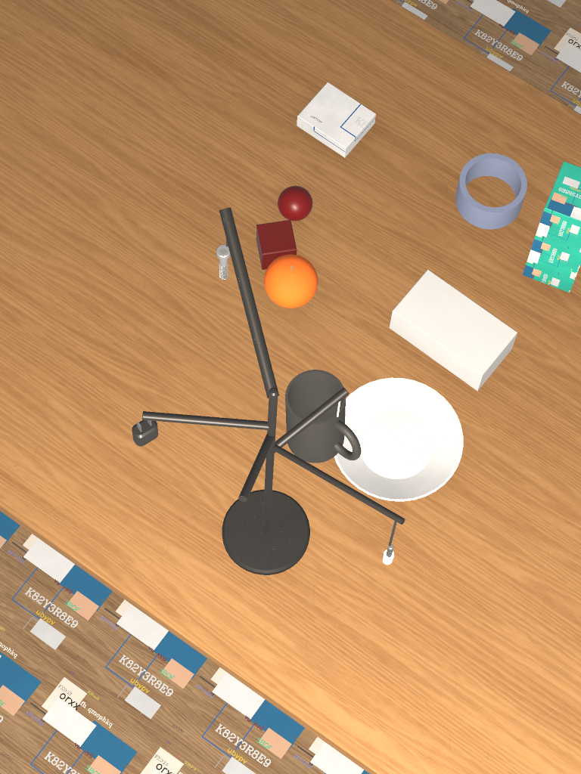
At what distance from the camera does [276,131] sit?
2.52 metres

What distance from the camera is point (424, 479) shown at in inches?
91.01

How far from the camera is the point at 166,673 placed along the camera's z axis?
3059 mm

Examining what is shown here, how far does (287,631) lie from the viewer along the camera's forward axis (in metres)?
2.24

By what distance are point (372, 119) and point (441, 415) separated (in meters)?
0.45

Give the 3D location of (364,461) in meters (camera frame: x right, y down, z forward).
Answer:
(0.095, 0.096, 2.325)

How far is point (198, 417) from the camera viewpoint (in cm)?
193.3

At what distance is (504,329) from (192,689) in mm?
1018

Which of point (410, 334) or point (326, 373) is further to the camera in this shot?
point (410, 334)

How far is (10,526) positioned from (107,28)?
3.213 ft

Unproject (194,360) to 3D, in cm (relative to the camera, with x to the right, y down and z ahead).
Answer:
(-12.7, -3.6, 237.9)

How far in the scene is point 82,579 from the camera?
3119mm

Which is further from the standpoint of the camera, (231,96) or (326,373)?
(231,96)

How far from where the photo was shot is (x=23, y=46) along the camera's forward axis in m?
2.56

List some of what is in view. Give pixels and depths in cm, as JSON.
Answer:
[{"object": "box", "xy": [336, 119], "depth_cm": 249.8}]

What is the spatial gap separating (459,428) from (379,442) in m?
0.10

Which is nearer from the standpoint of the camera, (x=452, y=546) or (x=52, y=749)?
(x=452, y=546)

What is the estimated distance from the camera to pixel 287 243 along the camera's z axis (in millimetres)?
2399
